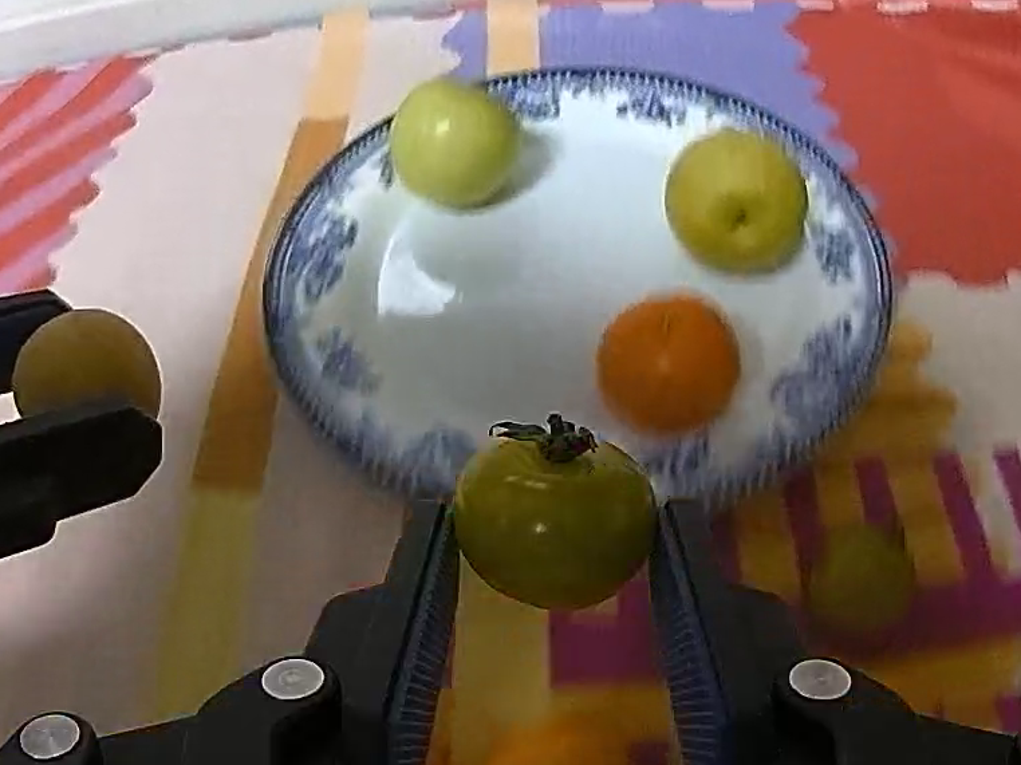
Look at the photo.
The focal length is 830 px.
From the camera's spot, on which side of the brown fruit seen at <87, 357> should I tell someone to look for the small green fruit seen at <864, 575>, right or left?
right

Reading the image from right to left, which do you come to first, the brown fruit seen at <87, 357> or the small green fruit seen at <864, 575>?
the small green fruit

